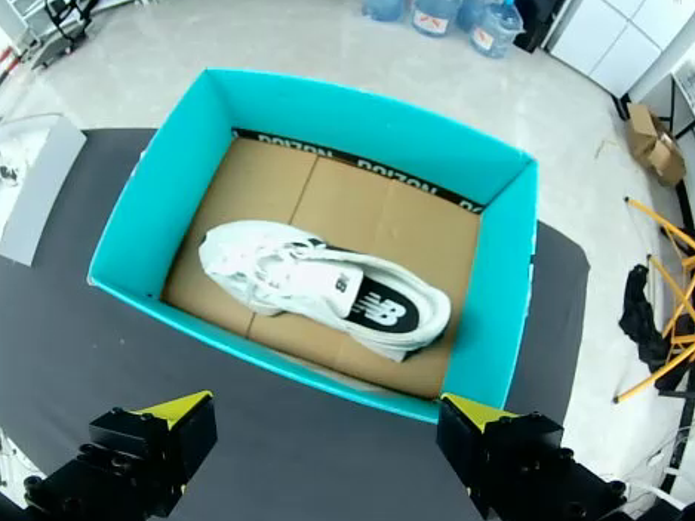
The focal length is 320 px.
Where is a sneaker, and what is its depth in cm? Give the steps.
Position in the image: (274, 268)
Opposite edges: (311, 318), (337, 247)
Size in the image = √((337 − 311)² + (318 − 247)²) = 76 px
Physical size ≈ 7.3 cm
Depth = focal length × physical size ÷ size in the image = 320 × 7.3 ÷ 76 = 30.7 cm
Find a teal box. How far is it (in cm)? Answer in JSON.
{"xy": [383, 130], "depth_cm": 32.9}
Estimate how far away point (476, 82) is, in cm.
139.9
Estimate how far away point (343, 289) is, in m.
0.298
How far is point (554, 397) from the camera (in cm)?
36.8
